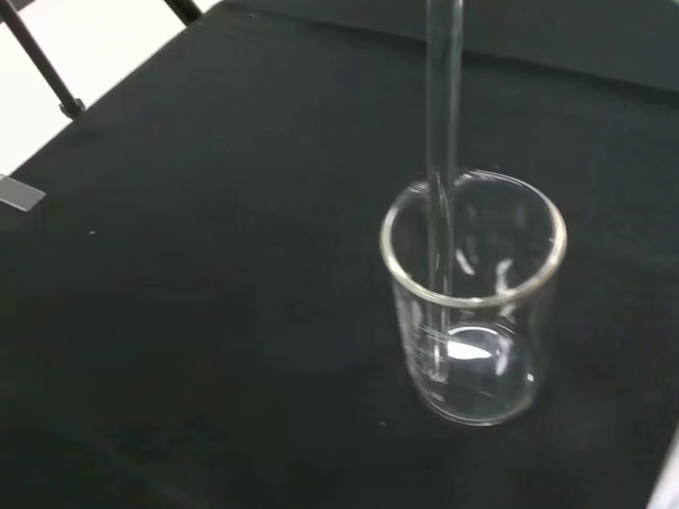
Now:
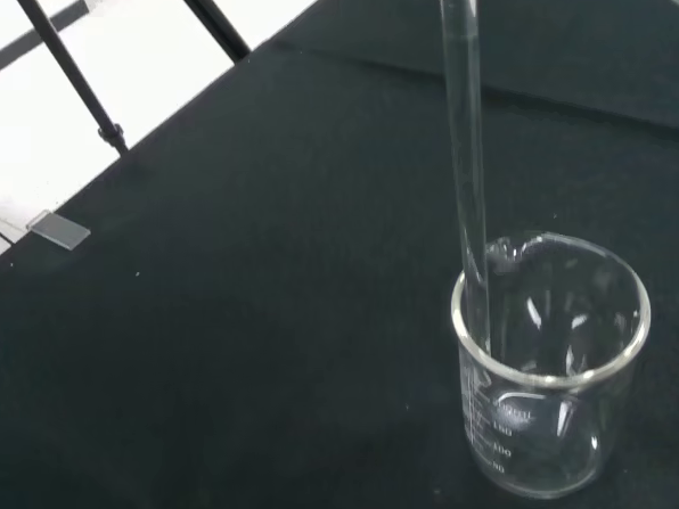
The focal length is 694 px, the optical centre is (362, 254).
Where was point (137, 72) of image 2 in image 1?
[100, 48]
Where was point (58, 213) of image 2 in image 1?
[13, 177]
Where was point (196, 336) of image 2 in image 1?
[151, 290]
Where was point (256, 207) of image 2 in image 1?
[210, 166]
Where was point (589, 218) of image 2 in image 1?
[530, 167]
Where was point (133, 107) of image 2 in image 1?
[97, 84]
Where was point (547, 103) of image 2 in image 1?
[493, 59]
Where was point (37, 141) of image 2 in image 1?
[0, 121]
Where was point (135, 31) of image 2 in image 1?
[97, 7]
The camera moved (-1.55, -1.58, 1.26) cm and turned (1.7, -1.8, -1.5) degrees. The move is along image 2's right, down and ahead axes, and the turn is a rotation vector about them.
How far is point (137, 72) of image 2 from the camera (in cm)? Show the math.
Match in image 1: (100, 48)
Lens distortion: small
With the camera's turn undone = (100, 48) rotated by (-1.7, 1.8, 1.5) degrees = (132, 66)
Shift in y = 66 - 72 = -6 px, too small to triangulate
Depth by eye ≈ 196.2 cm
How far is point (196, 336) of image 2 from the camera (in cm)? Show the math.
Match in image 1: (151, 290)
Lens distortion: small
With the camera's turn undone = (151, 290) rotated by (-1.7, 1.8, 1.5) degrees = (173, 305)
Shift in y = 305 - 336 = -31 px
Pixels from centre = 305 - 254 = 51 px
Depth = (focal length × move down - pixels from centre × move ahead) / shift = (694 × (-1.58) - 51 × 1.26) / (-31) = (-1096.52 - 64.26) / (-31) = -1160.78 / (-31) = 37.4 cm
